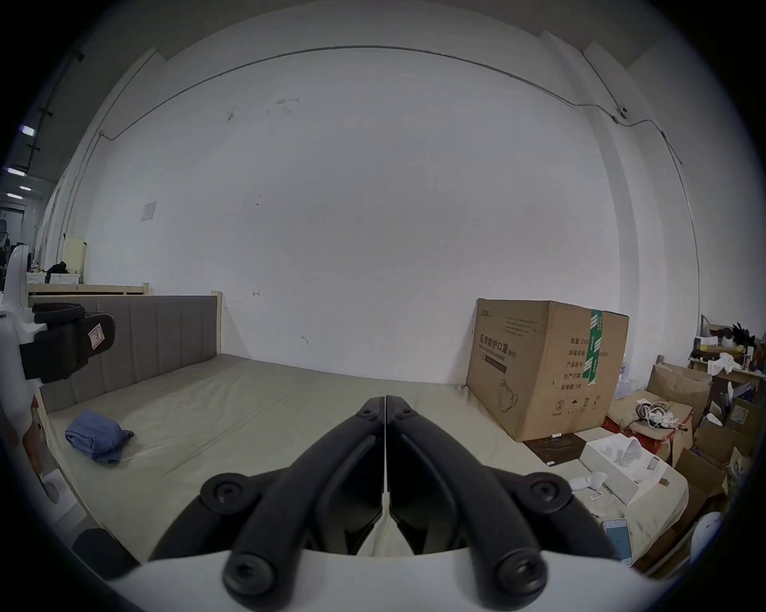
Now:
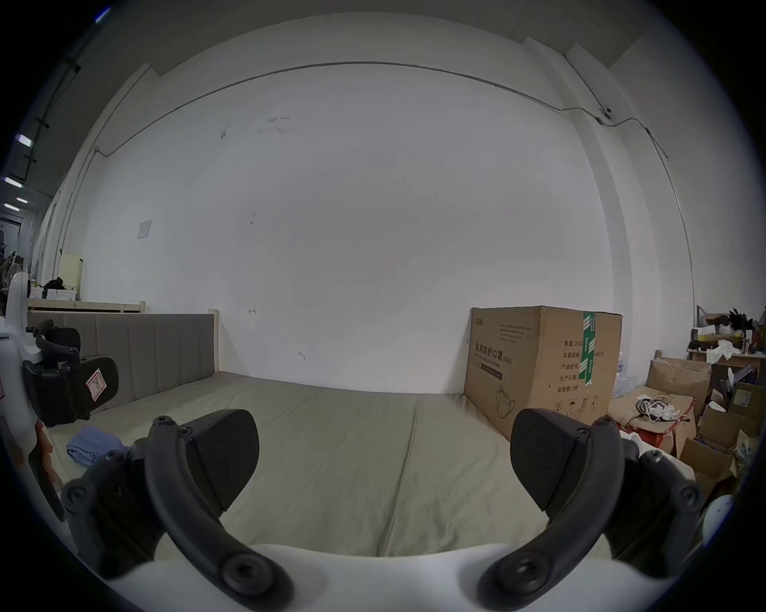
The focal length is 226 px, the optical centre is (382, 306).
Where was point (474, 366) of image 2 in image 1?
[477, 358]
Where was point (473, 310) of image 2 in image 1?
[479, 300]
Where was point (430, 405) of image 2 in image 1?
[432, 395]
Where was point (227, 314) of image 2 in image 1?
[230, 296]
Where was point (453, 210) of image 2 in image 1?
[464, 199]
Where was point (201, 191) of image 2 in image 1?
[207, 173]
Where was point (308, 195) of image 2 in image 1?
[316, 178]
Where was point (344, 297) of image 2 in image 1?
[349, 282]
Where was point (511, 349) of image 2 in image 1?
[517, 343]
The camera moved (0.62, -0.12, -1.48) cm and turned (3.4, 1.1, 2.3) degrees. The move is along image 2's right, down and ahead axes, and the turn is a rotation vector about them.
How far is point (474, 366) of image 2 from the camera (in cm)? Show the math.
Same point in image 1: (477, 358)
Lens distortion: small
Without the rotation = (477, 358) rotated by (-3.4, -1.1, -2.3) degrees = (476, 368)
Disparity in x = 476 - 474 = 2 px, too small to triangulate
Depth ≈ 111.5 cm
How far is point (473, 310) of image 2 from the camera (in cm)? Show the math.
Same point in image 1: (479, 300)
Lens distortion: small
Without the rotation = (479, 300) rotated by (-3.4, -1.1, -2.3) degrees = (474, 310)
Disparity in x = 474 - 473 = 1 px, too small to triangulate
Depth ≈ 121.3 cm
